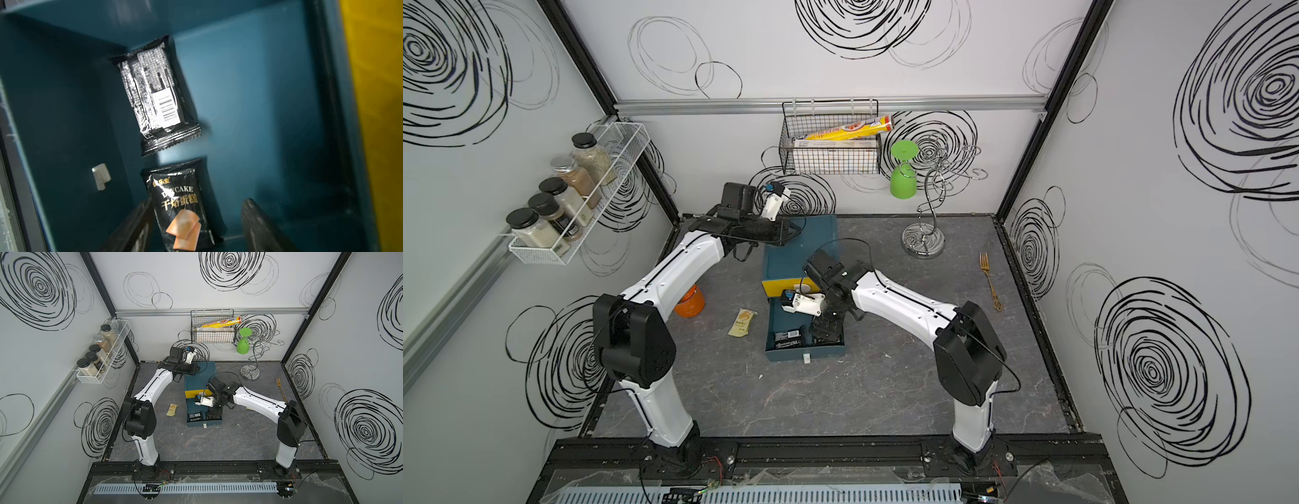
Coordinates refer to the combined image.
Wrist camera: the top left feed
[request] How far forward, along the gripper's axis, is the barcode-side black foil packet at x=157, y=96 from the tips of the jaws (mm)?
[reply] Around 50 millimeters.
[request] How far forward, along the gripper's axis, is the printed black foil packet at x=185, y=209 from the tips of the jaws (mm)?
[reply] Around 14 millimeters.
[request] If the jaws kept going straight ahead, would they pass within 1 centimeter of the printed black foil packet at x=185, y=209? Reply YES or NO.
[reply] NO.
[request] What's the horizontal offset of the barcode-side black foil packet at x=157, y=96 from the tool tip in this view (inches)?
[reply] Left 1.3 inches.
